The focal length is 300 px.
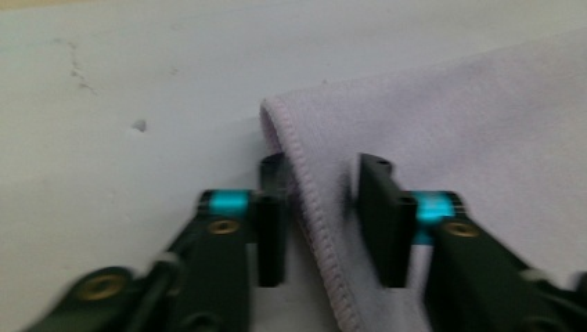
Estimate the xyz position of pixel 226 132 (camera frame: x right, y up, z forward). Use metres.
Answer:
(-0.028, 0.014, 0.126)

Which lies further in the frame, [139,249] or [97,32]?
[97,32]

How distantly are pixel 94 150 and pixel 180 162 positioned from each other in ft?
0.11

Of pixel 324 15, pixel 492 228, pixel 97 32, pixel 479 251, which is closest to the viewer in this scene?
pixel 479 251

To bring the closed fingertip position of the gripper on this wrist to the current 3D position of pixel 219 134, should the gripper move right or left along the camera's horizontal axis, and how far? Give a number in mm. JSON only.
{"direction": "left", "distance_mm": 40}

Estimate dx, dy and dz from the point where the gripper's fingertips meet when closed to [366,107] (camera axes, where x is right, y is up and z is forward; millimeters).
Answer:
(18, 30, 0)

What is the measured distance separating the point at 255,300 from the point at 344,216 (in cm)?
3.9

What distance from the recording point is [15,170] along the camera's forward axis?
0.11 m

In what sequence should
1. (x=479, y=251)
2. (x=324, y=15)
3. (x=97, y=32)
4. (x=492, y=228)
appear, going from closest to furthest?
(x=479, y=251) → (x=492, y=228) → (x=97, y=32) → (x=324, y=15)

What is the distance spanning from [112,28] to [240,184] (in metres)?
0.11

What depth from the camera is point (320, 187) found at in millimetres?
93

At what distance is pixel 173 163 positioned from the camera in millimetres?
116

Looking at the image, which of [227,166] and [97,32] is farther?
[97,32]

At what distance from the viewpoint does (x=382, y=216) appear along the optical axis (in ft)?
0.25

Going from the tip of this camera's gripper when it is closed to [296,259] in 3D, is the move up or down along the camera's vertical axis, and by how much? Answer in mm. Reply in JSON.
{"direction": "down", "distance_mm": 22}

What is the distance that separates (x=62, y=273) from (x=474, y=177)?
0.15 m

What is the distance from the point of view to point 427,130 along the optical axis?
0.439 ft

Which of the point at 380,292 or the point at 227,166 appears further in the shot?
the point at 227,166

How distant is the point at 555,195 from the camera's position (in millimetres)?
126

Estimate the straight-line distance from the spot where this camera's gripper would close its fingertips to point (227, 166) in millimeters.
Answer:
36

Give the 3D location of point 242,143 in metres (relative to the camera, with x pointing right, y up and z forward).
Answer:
(-0.021, 0.009, 0.124)

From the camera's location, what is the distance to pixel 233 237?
0.07 metres

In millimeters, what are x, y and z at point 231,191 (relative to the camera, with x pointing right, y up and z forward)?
(-17, -7, 82)

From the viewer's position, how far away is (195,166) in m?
0.12

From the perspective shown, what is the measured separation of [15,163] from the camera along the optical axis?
10.9 centimetres

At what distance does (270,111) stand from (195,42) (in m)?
0.08

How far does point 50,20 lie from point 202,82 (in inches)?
3.51
